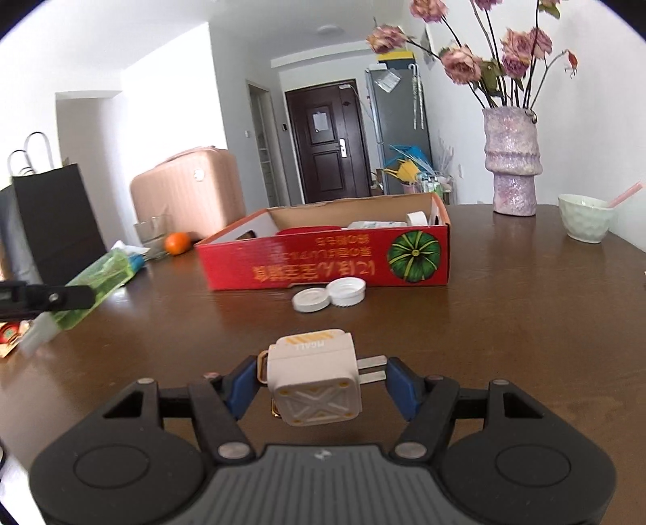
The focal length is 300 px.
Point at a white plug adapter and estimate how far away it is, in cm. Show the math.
Location: (313, 383)
Edges: (267, 385), (359, 372)
Apparent span = √((359 - 267)² + (385 - 372)²) = 93 px
Physical span ≈ 3.8 cm
Distance from the camera = focal length · physical span / apparent span = 300 · 3.8 / 93 = 12.3 cm
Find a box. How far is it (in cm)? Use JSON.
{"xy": [323, 266], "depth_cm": 34.7}
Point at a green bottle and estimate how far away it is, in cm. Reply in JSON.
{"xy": [101, 282], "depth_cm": 18.7}
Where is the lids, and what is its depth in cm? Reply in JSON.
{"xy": [333, 292], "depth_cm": 31.6}
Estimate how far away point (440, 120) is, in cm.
204.8
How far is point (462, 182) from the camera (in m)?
1.725
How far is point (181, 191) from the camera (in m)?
0.671
